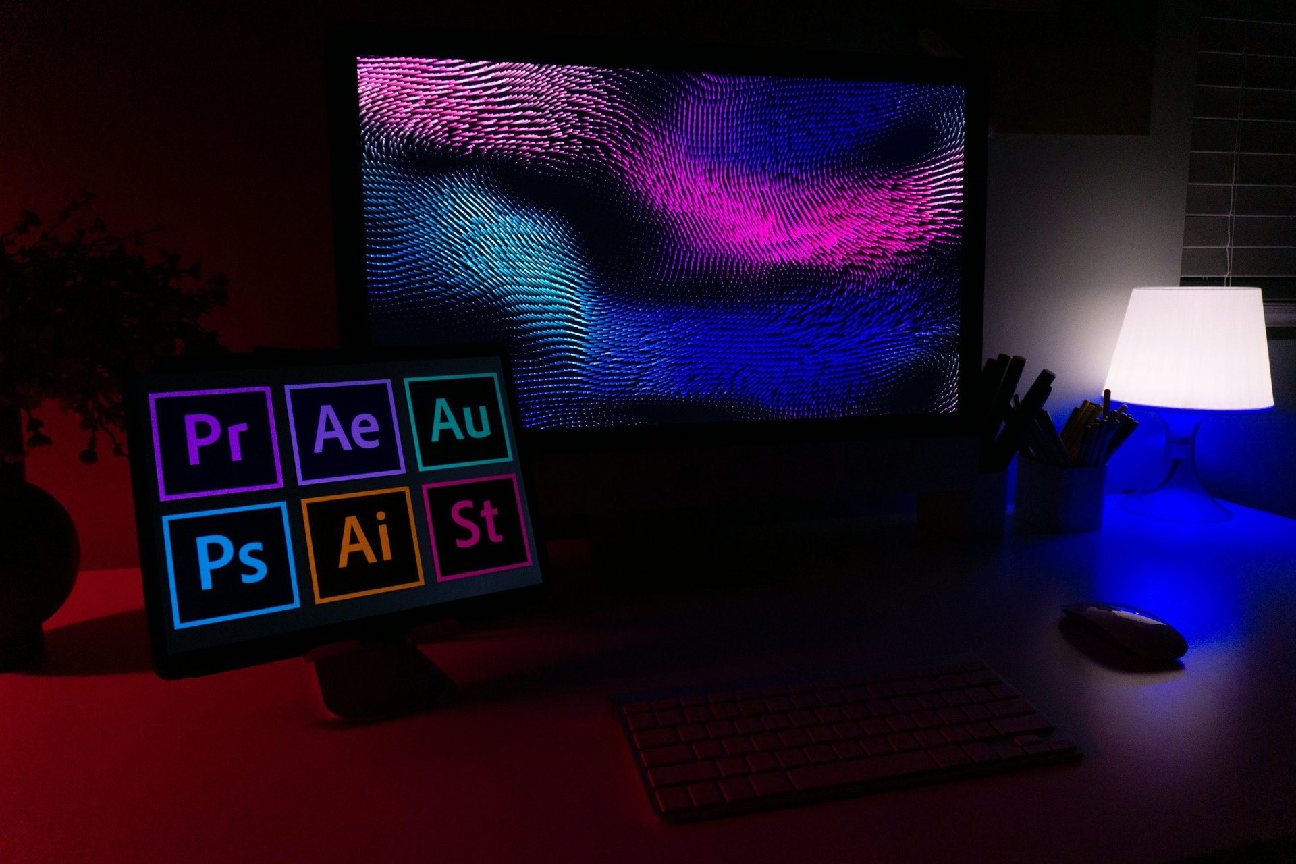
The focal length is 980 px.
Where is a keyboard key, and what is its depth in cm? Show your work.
Location: (859, 771)
Edge pixels: (788, 780), (933, 762)
Size in pixels = sqrt((933 - 788)^2 + (780 - 762)^2) = 146 px
Actual size ≈ 9.1 cm
Depth = focal length * actual size / size in pixels = 980 * 9.1 / 146 = 61.1 cm
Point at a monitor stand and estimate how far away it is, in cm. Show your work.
Location: (379, 679)
Edge pixels: (315, 673), (453, 686)
Size in pixels = sqrt((453 - 315)^2 + (686 - 673)^2) = 139 px
Actual size ≈ 10.3 cm
Depth = focal length * actual size / size in pixels = 980 * 10.3 / 139 = 72.6 cm
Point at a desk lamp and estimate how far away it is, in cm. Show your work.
Location: (1189, 380)
Edge pixels: (1173, 520), (1201, 289)
Size in pixels = sqrt((1201 - 1173)^2 + (520 - 289)^2) = 233 px
Actual size ≈ 28.6 cm
Depth = focal length * actual size / size in pixels = 980 * 28.6 / 233 = 120.3 cm
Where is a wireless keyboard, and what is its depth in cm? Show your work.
Location: (831, 738)
Edge pixels: (636, 754), (1045, 719)
Size in pixels = sqrt((1045 - 636)^2 + (754 - 719)^2) = 410 px
Actual size ≈ 27.0 cm
Depth = focal length * actual size / size in pixels = 980 * 27.0 / 410 = 64.5 cm
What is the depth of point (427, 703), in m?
0.718
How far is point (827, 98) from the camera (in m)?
0.927
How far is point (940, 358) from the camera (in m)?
0.994
